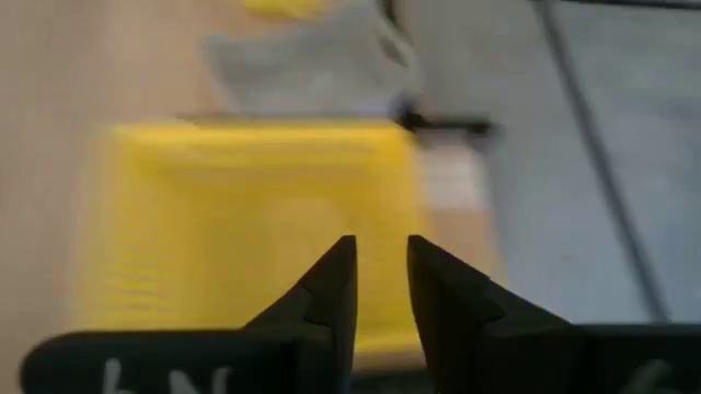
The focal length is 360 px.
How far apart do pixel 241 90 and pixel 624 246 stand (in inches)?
60.82

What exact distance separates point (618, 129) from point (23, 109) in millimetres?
1922

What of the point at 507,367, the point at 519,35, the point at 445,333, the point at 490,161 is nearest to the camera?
the point at 507,367

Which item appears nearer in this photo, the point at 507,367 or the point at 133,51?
the point at 507,367

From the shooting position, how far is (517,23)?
159.8 cm

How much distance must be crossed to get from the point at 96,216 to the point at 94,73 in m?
0.17

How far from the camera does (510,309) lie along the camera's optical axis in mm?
64

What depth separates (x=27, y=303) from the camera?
31.2 centimetres

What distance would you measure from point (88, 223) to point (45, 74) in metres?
0.18

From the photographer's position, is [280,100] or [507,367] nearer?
[507,367]

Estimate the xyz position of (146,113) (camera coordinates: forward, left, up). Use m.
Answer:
(0.392, 0.224, 0.093)

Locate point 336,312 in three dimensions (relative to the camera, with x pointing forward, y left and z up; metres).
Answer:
(0.064, 0.002, -0.021)

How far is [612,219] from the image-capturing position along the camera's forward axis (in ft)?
4.52

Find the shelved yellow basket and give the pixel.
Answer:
[252, 219]

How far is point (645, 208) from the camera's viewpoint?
1.42m

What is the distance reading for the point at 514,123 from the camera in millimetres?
1418

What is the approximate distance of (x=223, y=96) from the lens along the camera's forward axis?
418 mm

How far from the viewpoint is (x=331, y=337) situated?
59 millimetres
